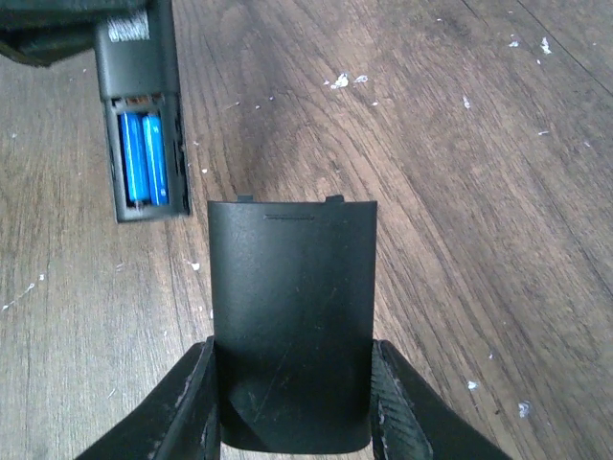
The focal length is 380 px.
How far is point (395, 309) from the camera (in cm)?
20.1
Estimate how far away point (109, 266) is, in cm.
24.1
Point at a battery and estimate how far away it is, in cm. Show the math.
Position in the image: (151, 122)
Endpoints: (151, 114), (160, 204)
Span in pixels = sqrt((160 - 151)**2 + (204 - 114)**2) = 90 px
True span ~ 4.5 cm
Distance from the camera = focal length * true span / span in pixels = 380 * 4.5 / 90 = 19.0 cm
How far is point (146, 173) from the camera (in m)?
0.184
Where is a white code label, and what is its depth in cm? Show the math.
Position in the image: (124, 29)
Endpoints: (108, 28), (148, 25)
Span in pixels = sqrt((148 - 108)**2 + (28 - 25)**2) = 40 px
True span ~ 1.9 cm
Distance from the camera = focal length * true span / span in pixels = 380 * 1.9 / 40 = 18.1 cm
